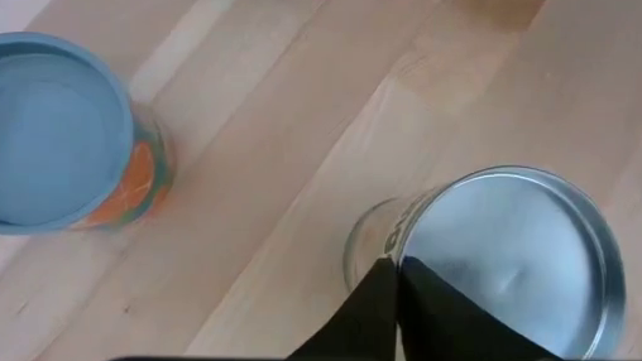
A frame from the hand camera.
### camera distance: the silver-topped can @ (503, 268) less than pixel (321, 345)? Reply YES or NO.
NO

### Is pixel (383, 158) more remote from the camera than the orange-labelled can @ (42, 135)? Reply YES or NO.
YES

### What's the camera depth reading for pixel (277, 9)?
roughly 19.5 centimetres

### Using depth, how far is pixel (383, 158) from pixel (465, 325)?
roughly 13.2 centimetres

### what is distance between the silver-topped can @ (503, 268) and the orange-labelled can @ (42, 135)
roughly 14.5 centimetres

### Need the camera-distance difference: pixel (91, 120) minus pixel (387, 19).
roughly -6.5 centimetres

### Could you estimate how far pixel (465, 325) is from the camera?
roughly 6.6 centimetres

